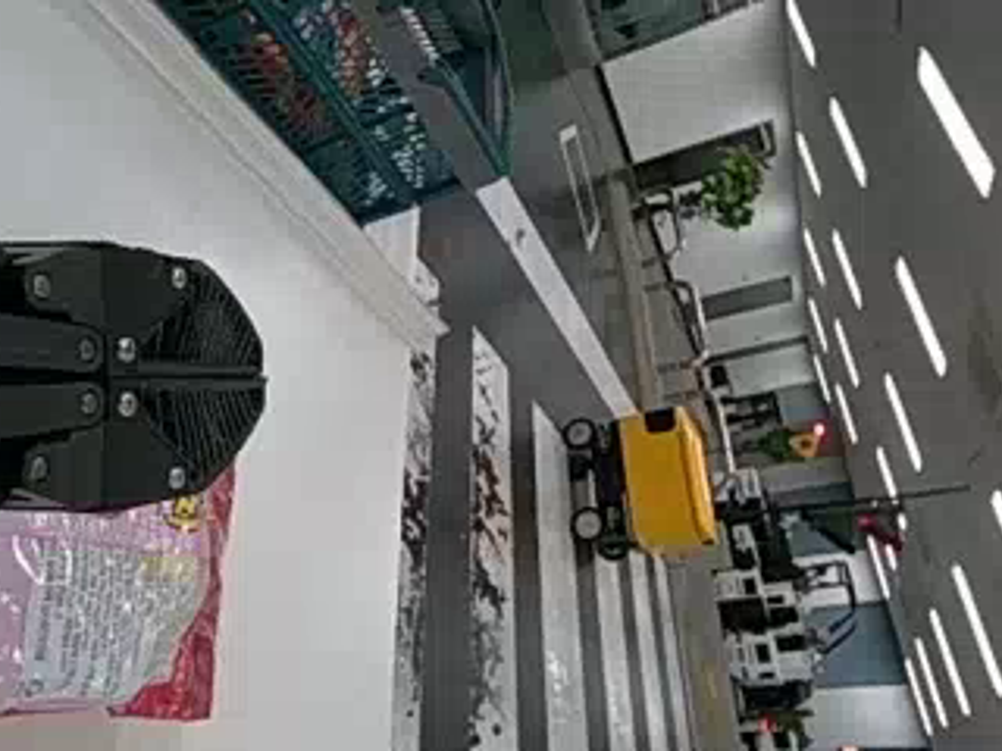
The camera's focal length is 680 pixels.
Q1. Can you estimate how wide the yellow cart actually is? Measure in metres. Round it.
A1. 0.6 meters

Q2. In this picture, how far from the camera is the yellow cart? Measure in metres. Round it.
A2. 3.7 meters

